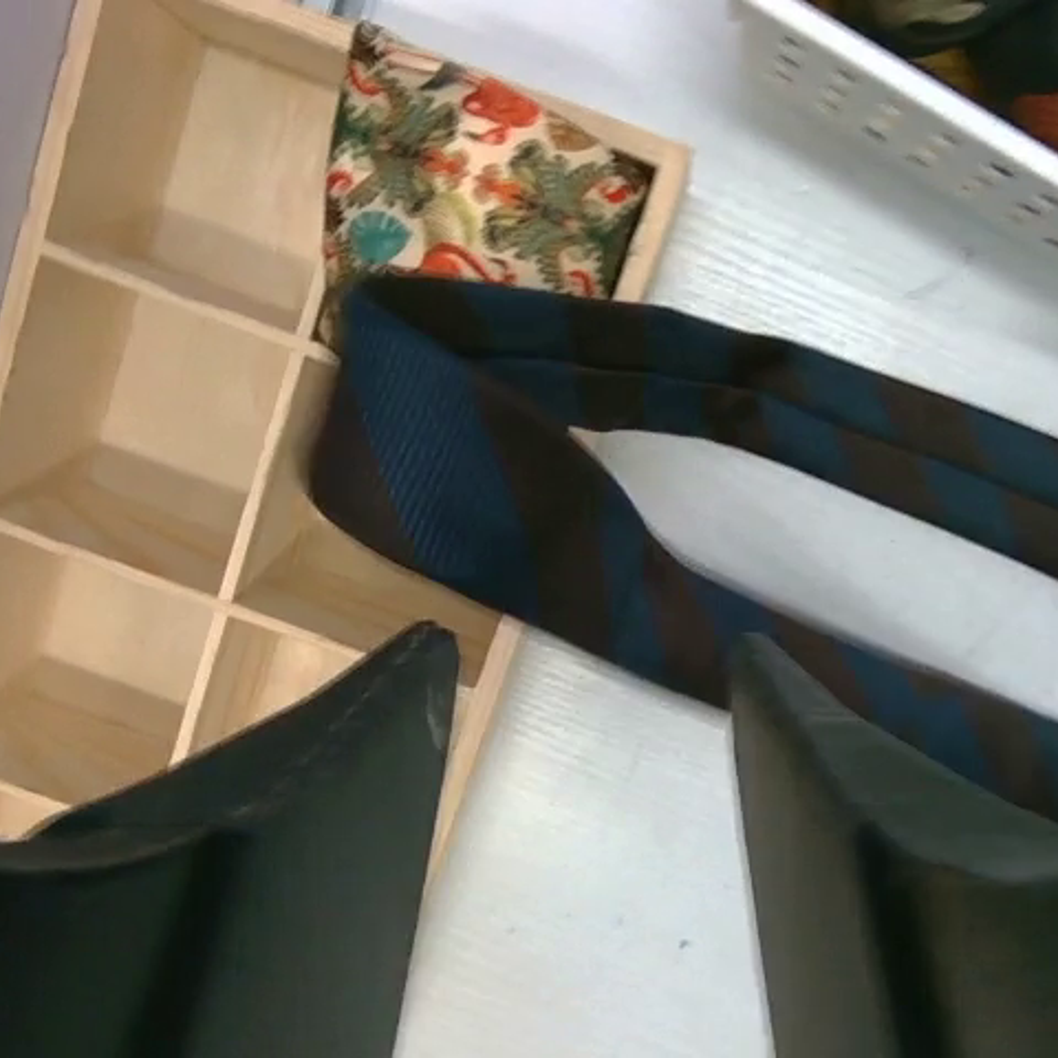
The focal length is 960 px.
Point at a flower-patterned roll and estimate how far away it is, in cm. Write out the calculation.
Pixel: (486, 186)
Endpoints: (329, 155), (648, 172)
Size in the image = sqrt((648 - 329)^2 + (172 - 155)^2) = 319 px
Physical size ≈ 7.5 cm
Distance = focal length * physical size / size in the image = 960 * 7.5 / 319 = 22.6 cm
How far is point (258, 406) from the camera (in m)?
0.305
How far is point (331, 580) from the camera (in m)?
0.302
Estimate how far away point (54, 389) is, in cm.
27.4
